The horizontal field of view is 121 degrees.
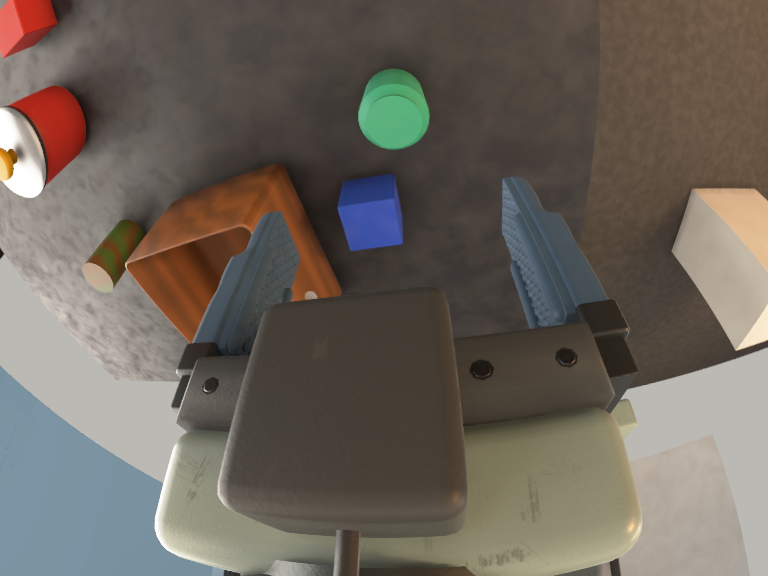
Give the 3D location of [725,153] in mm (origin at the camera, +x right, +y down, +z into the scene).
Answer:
(1482, -584, 993)

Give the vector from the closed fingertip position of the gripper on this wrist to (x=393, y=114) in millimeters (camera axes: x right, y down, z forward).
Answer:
(3, -108, 111)

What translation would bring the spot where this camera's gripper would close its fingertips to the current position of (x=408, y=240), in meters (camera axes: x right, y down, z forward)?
(0.028, -0.032, 0.313)

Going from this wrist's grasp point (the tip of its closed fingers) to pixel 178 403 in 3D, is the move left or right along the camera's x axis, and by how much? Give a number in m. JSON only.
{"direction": "left", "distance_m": 0.062}

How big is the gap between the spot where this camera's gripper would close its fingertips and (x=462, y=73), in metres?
0.258

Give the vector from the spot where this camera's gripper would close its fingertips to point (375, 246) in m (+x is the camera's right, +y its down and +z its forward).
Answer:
(-0.014, -0.016, 0.246)

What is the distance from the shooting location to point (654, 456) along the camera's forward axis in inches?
150.32

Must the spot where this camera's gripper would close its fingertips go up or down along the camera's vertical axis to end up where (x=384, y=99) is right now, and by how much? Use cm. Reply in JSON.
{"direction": "up", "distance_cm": 11.7}

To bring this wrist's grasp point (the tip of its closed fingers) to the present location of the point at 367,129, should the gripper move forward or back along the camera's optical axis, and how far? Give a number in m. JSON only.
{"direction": "forward", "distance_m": 0.121}

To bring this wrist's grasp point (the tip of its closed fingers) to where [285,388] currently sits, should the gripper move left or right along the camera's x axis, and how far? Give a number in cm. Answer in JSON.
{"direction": "left", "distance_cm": 1.8}

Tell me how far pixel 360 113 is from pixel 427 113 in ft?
0.183

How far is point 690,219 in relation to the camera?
1193 millimetres

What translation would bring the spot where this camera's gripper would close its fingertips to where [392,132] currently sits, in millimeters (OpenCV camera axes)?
(3, -97, 122)

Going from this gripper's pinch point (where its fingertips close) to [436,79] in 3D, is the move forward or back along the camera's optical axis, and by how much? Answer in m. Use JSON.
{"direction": "forward", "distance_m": 0.167}

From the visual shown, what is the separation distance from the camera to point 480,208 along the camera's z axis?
430 millimetres

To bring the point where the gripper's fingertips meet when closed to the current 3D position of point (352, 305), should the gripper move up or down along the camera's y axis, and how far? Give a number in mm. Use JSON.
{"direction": "down", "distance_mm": 33}

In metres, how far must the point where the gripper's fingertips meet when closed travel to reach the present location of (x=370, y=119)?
0.156

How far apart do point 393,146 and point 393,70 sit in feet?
0.316

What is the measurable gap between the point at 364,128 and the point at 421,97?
55 millimetres

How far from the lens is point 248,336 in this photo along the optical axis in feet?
0.372
